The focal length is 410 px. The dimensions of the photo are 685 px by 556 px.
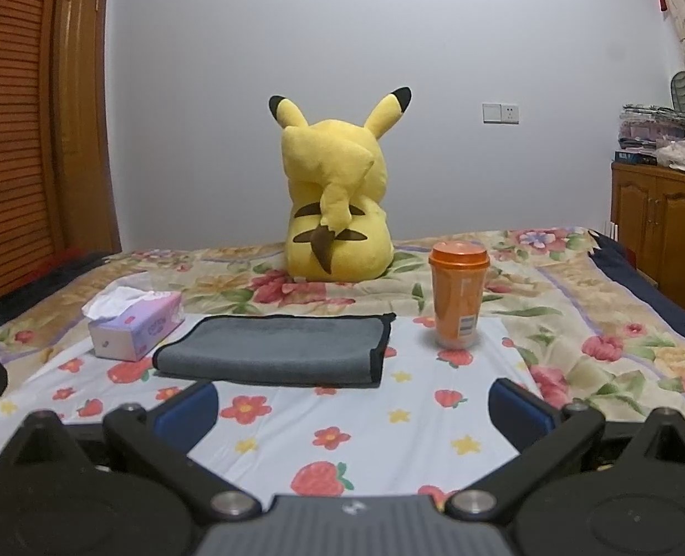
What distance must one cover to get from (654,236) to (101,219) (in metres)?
2.541

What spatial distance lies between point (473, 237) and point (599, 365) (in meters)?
0.654

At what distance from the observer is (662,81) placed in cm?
140.7

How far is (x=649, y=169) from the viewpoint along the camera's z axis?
1.289 meters

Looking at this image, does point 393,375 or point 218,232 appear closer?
point 393,375

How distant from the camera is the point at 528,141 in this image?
1.649 m

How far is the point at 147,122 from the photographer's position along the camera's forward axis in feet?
5.902

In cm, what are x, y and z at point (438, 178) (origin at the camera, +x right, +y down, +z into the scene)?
(42.4, -44.4, 175.6)

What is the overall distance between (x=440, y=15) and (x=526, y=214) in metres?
1.002

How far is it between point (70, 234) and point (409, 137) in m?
1.385

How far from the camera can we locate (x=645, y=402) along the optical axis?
37.7 cm

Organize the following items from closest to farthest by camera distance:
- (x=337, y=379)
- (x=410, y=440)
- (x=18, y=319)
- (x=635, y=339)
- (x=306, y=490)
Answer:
(x=306, y=490) < (x=410, y=440) < (x=337, y=379) < (x=635, y=339) < (x=18, y=319)

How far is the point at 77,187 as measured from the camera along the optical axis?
162.9 cm

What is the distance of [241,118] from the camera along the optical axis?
175.5 cm

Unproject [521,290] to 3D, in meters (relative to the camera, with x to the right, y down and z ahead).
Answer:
(0.352, 0.023, 0.757)

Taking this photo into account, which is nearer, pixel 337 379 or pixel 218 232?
pixel 337 379

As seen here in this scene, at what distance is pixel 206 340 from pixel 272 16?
165.4 centimetres

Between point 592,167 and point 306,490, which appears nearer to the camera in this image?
point 306,490

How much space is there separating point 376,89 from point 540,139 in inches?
30.38

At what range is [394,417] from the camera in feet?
1.310

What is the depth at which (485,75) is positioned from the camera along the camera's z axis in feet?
5.196

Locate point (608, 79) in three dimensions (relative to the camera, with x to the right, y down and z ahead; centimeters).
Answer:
(125.1, -95.6, 147.8)

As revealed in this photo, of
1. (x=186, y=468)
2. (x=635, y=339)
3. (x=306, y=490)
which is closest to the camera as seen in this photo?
(x=186, y=468)
